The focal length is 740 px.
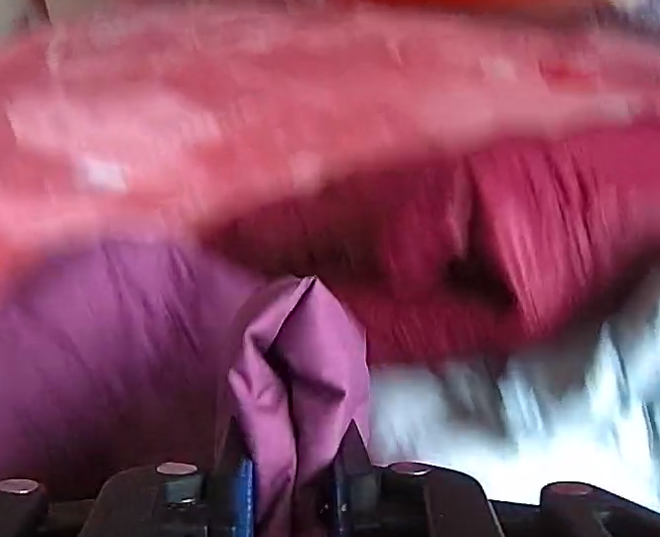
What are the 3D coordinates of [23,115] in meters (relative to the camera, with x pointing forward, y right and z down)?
(0.904, -0.402, -0.202)

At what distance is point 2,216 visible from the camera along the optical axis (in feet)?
2.108

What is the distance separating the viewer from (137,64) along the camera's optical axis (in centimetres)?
105.5

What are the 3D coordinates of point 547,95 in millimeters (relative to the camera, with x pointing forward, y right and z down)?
(791, 243, -193)

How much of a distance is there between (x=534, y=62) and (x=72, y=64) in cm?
71.7

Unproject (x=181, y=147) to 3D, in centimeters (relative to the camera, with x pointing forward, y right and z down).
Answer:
(74.3, -15.2, -12.4)

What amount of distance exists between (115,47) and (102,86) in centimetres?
24.8

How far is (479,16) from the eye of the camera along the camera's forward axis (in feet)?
3.630

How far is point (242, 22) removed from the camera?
1222 mm

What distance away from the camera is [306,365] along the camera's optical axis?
0.117 m

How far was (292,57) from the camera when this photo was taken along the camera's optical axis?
0.991m

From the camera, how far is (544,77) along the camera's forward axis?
839 mm

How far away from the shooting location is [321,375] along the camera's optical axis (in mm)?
116

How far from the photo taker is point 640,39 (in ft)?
3.183
